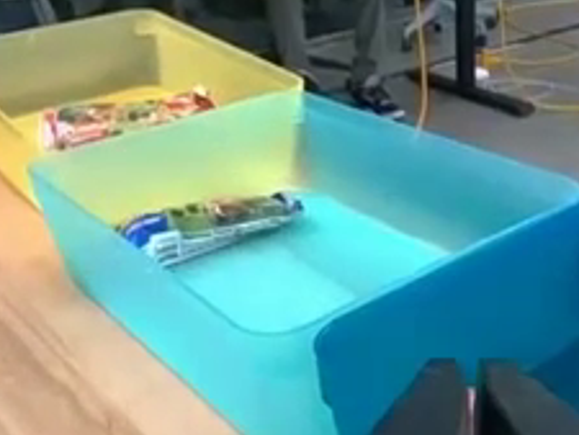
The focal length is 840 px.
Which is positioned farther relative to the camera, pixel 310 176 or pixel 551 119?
pixel 551 119

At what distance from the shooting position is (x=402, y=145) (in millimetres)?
496

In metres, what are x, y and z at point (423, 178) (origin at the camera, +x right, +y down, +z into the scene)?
(0.080, -0.022, 0.487)

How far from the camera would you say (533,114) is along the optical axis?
3.129 meters

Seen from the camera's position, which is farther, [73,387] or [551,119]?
[551,119]

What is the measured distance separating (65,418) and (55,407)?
0.011 m

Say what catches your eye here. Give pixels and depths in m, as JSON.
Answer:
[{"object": "bins", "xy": [413, 341], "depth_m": 0.323}]

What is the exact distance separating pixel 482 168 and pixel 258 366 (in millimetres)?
197

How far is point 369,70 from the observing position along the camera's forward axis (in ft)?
10.325

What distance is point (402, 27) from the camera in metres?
3.538

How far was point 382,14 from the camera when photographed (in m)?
2.915

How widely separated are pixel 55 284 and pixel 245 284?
10.7 centimetres

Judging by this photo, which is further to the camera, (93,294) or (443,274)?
(93,294)

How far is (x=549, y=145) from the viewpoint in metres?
2.845

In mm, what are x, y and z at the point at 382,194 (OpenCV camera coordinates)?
(59, -14, 523)

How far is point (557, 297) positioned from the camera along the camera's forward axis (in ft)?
1.243

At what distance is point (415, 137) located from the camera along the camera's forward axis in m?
0.487

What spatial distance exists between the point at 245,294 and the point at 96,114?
0.827ft
